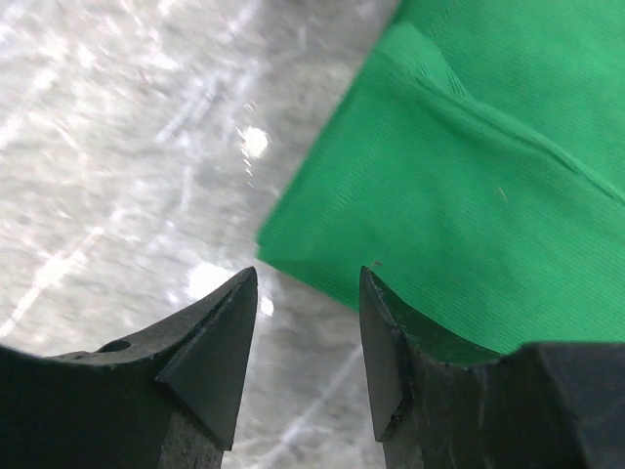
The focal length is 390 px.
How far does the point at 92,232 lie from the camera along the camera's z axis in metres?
0.181

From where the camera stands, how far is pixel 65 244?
18.2cm

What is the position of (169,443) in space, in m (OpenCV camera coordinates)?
(-0.028, 0.039, 0.070)

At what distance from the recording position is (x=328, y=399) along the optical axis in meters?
0.167

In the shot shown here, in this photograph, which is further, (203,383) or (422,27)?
(422,27)

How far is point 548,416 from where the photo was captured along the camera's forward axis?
31 mm

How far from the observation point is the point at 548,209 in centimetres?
13.9

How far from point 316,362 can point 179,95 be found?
13.6 cm

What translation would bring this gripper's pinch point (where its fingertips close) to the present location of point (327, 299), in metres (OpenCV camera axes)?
(0.009, 0.011, 0.018)

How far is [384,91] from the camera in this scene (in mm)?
135

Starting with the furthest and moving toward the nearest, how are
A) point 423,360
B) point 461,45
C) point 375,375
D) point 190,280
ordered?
point 190,280, point 461,45, point 375,375, point 423,360

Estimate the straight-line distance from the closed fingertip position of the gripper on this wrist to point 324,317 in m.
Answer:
0.027

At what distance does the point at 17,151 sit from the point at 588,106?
0.830 feet

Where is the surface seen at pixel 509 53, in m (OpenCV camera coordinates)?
(0.074, -0.070, 0.150)

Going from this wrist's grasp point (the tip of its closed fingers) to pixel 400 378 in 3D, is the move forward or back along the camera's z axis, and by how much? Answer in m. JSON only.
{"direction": "back", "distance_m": 0.078}

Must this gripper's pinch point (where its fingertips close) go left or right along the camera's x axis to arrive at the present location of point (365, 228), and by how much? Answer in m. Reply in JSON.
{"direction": "right", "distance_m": 0.023}

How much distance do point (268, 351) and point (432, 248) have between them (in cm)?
8.4

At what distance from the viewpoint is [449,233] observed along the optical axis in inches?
5.77

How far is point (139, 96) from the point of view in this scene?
17.8 centimetres

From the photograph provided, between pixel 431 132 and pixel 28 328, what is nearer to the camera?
pixel 431 132

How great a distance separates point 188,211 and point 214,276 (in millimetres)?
32

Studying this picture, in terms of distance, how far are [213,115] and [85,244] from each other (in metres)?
0.087

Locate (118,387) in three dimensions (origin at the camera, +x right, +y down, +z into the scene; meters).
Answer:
(-0.027, 0.021, 0.051)

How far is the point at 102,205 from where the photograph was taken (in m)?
0.180

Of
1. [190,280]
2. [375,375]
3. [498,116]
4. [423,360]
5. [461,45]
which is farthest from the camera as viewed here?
[190,280]

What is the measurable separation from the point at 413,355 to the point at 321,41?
0.475 feet

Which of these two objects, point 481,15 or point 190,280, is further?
point 190,280
